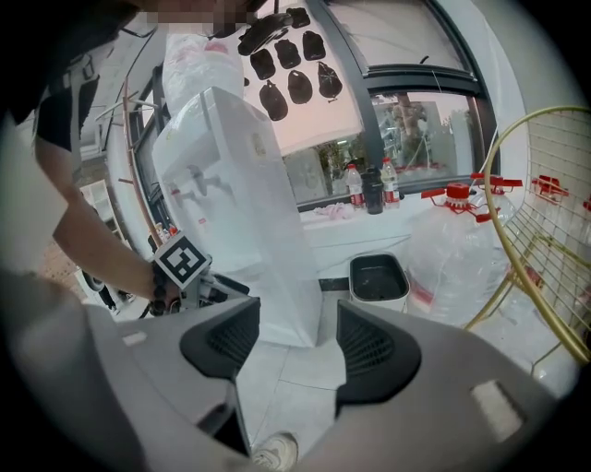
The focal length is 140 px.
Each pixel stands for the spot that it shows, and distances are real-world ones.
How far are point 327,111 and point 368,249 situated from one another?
0.792 m

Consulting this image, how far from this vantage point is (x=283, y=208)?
40.2cm

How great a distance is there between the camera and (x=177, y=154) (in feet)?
0.796

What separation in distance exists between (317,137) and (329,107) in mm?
195

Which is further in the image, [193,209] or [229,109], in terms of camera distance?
[193,209]

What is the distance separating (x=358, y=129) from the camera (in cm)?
65.3

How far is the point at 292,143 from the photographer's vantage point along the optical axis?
0.800m

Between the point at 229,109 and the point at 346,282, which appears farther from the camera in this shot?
the point at 346,282

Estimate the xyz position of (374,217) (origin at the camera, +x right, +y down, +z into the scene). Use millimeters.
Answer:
(326, -64, 555)

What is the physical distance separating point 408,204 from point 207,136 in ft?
2.564

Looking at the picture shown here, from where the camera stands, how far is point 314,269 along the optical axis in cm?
61.9

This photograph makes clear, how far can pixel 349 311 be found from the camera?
75mm

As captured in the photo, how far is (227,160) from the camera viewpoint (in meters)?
0.226

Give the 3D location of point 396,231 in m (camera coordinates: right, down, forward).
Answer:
(0.413, -0.001, 0.519)

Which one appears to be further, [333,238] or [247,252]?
[333,238]

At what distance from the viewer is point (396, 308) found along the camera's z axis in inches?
14.41

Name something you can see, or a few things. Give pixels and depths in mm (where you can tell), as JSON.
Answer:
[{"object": "dark-lined white bin", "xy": [378, 277], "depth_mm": 522}, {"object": "white water dispenser", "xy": [237, 207]}]

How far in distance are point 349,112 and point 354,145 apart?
0.191m
